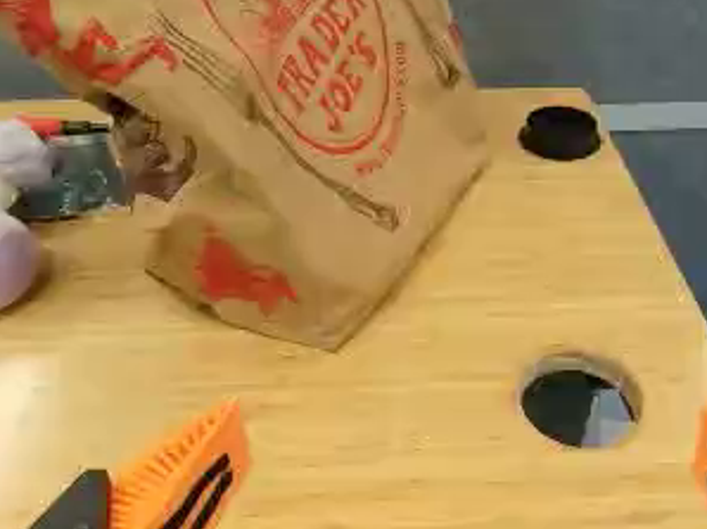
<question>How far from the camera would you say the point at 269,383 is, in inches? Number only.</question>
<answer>15.3</answer>
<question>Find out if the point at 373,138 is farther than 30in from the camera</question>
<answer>no</answer>
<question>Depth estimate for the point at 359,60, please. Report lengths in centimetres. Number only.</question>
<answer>46.2</answer>
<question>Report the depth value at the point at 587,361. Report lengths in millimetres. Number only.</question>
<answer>369</answer>
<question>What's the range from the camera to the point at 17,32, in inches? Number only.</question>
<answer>11.5</answer>
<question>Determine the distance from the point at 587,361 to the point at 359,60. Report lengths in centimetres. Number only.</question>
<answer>28.9</answer>
